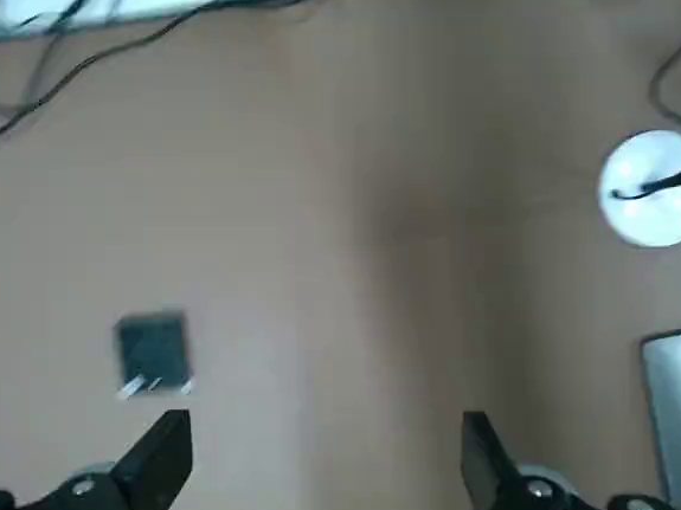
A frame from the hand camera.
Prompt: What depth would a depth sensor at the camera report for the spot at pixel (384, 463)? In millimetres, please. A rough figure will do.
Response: roughly 541 mm

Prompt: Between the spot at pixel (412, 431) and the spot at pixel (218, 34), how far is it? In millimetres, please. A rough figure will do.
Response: roughly 514 mm

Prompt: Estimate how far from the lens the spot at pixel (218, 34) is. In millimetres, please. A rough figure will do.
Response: roughly 531 mm

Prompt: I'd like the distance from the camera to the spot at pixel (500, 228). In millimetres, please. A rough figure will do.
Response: roughly 543 mm

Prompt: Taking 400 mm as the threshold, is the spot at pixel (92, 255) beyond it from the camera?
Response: yes

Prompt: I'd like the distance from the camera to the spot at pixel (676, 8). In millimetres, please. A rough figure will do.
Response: roughly 547 mm

